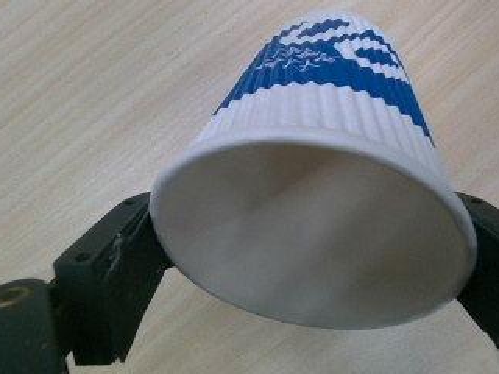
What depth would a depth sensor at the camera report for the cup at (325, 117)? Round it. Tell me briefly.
6 centimetres from the camera.

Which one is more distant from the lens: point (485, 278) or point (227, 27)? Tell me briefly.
Point (227, 27) is deeper.

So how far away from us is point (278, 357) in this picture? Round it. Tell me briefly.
Maybe 18 centimetres.

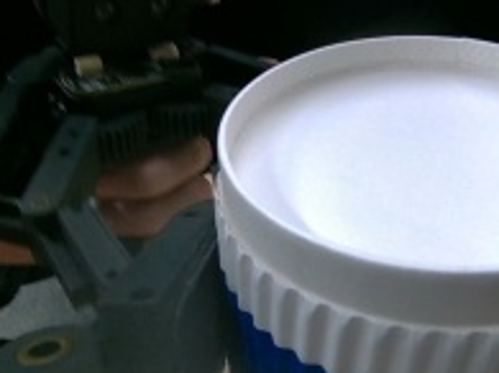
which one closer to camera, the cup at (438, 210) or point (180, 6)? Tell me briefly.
The nearer one is the cup at (438, 210).

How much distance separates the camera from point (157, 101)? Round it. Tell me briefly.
It's 21 centimetres away.

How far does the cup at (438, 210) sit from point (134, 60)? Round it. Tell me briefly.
I get 17 centimetres.

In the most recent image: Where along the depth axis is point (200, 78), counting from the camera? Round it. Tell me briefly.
About 21 centimetres.

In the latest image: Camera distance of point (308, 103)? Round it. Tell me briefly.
Its depth is about 8 centimetres.

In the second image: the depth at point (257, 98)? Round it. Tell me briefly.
Estimated at 8 centimetres.

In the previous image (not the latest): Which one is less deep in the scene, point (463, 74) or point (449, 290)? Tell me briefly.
Point (449, 290) is the nearer one.

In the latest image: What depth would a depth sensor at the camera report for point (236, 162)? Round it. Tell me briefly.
I'd say 7 centimetres.

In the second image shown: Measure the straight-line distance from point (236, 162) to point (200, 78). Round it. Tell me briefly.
Close to 15 centimetres.

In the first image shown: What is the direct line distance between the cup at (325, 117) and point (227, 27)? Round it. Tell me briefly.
Estimated: 15 centimetres.

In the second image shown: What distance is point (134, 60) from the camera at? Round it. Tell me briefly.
Its depth is about 21 centimetres.

